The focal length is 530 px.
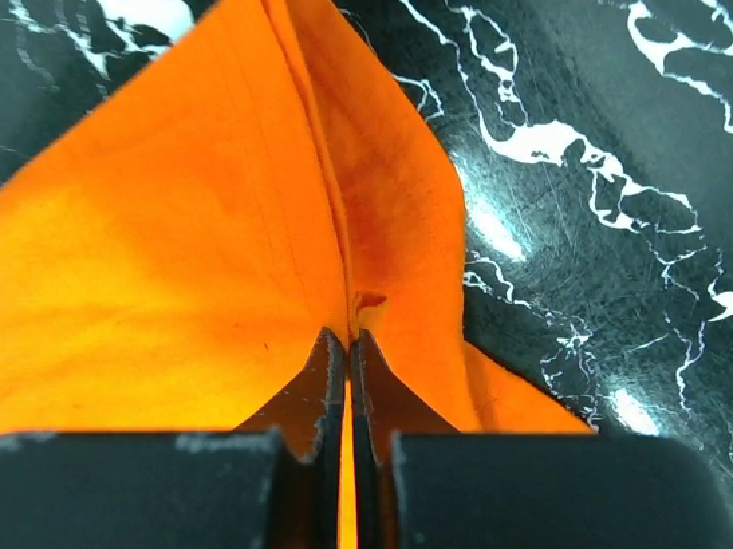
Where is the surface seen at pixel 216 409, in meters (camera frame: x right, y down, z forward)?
(-0.064, 0.057, 0.221)

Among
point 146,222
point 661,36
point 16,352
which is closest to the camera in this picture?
point 661,36

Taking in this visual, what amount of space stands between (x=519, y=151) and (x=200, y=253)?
121 mm

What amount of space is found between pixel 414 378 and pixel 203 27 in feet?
0.476

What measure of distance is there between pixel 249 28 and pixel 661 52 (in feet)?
0.439

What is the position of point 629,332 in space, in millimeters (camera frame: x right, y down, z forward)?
(104, 23, 210)

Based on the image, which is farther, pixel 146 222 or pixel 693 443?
pixel 693 443

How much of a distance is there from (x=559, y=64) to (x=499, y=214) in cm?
5.4

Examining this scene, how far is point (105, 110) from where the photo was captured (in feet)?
0.598

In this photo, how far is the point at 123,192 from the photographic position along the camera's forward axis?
7.44 inches

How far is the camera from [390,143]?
0.183m

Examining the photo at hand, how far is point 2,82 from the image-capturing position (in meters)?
0.185

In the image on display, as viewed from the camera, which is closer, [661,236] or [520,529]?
[520,529]

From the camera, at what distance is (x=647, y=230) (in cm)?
19.4

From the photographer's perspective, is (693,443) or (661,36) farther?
(693,443)

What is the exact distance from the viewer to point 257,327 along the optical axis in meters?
0.205

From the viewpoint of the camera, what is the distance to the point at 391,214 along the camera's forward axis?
189 mm

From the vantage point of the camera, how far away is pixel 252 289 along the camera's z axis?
0.649 ft

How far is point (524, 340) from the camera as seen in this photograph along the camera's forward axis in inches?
8.41

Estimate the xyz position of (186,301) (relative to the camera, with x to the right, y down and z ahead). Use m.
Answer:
(-0.070, 0.011, 0.203)

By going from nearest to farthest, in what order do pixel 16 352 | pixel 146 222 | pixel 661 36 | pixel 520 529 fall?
pixel 520 529, pixel 661 36, pixel 146 222, pixel 16 352

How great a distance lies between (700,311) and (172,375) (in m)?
0.213

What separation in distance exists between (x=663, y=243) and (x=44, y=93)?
0.233 metres
